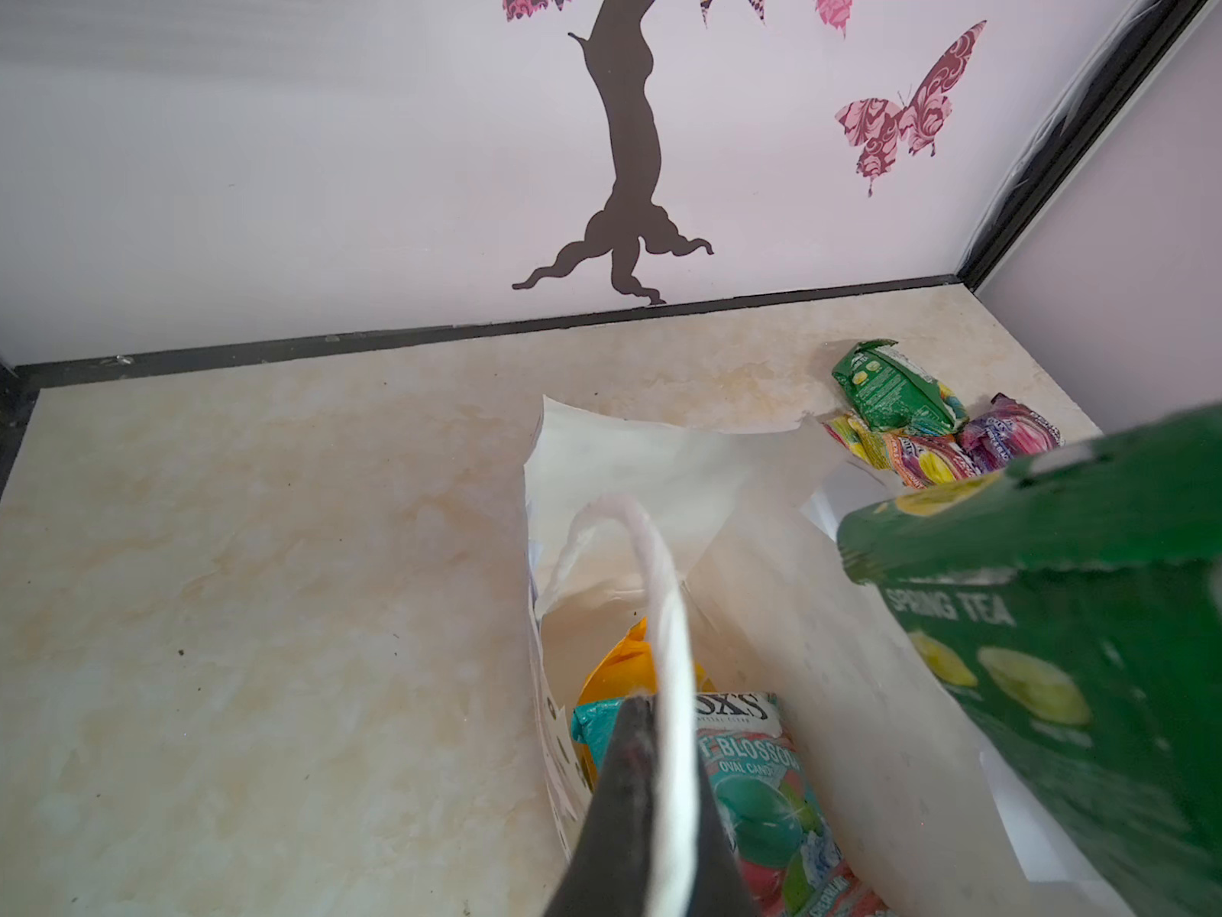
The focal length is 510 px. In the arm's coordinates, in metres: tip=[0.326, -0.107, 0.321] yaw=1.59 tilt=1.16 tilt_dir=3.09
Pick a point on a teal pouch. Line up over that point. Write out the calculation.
Teal pouch: pixel (762, 787)
Spot straight below the gripper: (567, 841)
Offset right in the picture ≈ 0.086 m
Offset up in the picture ≈ 0.013 m
Picture right, in the arm's axes = (cos(yaw), sin(yaw)) = (cos(1.59), sin(1.59)) = (-0.019, 1.000)
Picture up, in the arm's axes = (-sin(yaw), cos(yaw)) = (-1.000, -0.019)
Move = offset right × picture right + offset up × picture up = 0.086 × (-0.019, 1.000) + 0.013 × (-1.000, -0.019) = (-0.015, 0.086) m
Target = tip + move = (0.326, -0.107) + (-0.015, 0.086) = (0.311, -0.021) m
Length of the move = √((-0.015)² + 0.086²) = 0.087 m
Lined up to begin with (within 0.02 m)? 0.087 ≥ 0.02, so no
